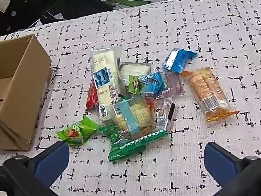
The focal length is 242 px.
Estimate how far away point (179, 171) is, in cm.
30.0
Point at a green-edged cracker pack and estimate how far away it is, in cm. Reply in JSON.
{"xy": [133, 117], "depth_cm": 32.0}
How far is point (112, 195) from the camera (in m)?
0.298
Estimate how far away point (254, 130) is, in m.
0.314
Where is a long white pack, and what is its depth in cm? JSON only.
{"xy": [103, 80], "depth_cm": 38.5}
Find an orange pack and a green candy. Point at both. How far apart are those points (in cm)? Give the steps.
Orange pack: at (208, 90), depth ≈ 34.2 cm
Green candy: at (77, 130), depth ≈ 35.2 cm
Offset across the image ≈ 20.3 cm
Depth offset = 35.2 - 34.2 = 1.0 cm
Straight-line distance = √(offset across the image² + depth offset²) = √(20.3² + 1.0²) = 20.3 cm
